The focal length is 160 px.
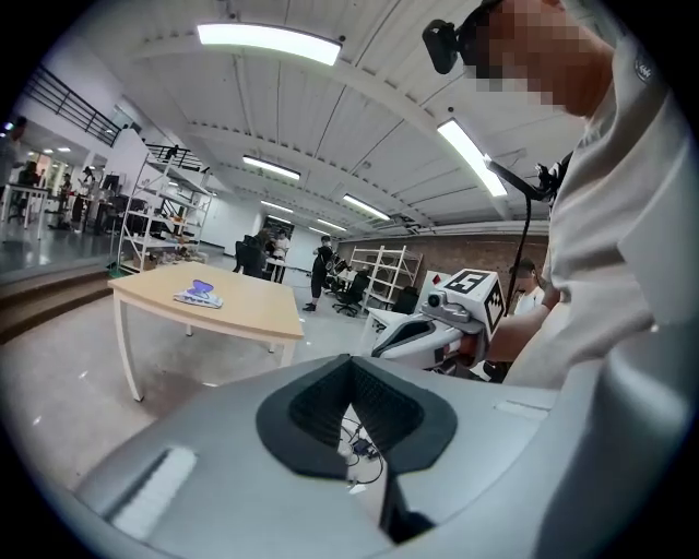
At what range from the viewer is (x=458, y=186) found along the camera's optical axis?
2.265 metres

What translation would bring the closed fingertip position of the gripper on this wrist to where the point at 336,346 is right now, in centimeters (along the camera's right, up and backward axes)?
(-18.1, -105.1, -234.8)

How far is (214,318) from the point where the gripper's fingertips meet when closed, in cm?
77.9

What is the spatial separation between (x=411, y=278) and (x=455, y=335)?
4334 mm

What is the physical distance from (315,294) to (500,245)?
3889 mm

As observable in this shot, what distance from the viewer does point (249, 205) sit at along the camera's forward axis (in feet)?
17.728

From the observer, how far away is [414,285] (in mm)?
4187

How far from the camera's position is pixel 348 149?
2283mm

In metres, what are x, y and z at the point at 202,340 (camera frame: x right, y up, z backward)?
(-1.580, -0.696, -1.380)

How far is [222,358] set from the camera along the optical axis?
1288mm

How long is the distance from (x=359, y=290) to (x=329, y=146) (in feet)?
10.773

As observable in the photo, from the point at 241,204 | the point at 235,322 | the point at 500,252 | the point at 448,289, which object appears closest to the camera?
the point at 448,289

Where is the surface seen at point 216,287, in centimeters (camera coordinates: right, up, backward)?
(-85.8, -7.5, -91.1)

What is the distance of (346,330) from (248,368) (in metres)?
2.097

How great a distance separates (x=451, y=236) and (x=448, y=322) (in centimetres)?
415.6

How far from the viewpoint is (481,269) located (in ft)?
8.848

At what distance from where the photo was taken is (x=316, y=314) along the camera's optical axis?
11.533 feet

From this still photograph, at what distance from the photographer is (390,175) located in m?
2.723

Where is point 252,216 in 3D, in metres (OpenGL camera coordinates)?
(-3.599, 2.263, -5.538)

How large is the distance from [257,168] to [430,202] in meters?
4.469

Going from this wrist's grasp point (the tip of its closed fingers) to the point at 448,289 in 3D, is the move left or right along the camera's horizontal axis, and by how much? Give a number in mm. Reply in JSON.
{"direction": "right", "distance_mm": 138}

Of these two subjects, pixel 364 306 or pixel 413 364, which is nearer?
pixel 413 364

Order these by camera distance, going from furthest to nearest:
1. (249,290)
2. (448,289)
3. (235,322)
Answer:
(249,290) → (235,322) → (448,289)

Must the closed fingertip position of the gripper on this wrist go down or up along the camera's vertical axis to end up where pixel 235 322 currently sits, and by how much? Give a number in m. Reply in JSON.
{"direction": "down", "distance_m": 0.154}

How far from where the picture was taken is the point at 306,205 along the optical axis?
540.8 centimetres

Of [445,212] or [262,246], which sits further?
[445,212]

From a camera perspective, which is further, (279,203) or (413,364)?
(279,203)
